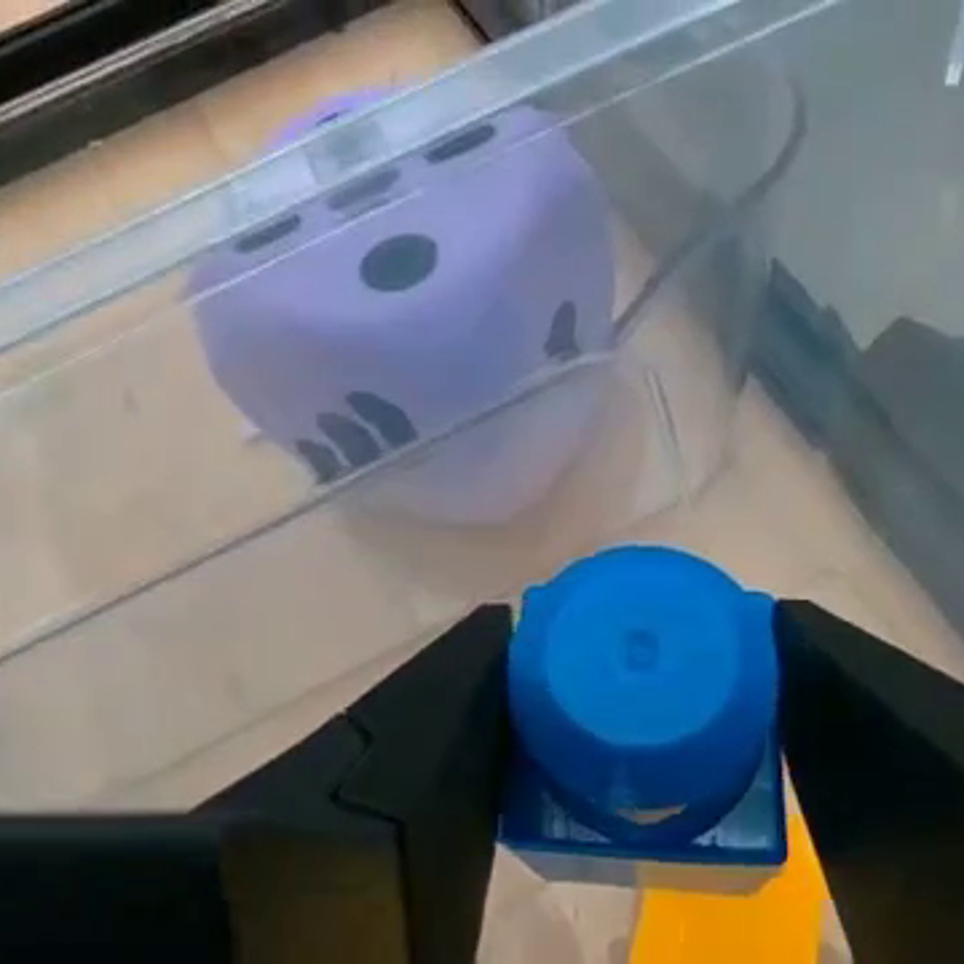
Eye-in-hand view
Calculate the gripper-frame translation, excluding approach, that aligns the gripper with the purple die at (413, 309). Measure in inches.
left by 1.5; up by 1.2

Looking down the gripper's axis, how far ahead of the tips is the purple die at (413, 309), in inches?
2.8

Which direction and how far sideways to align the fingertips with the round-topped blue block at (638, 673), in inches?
left by 0.1

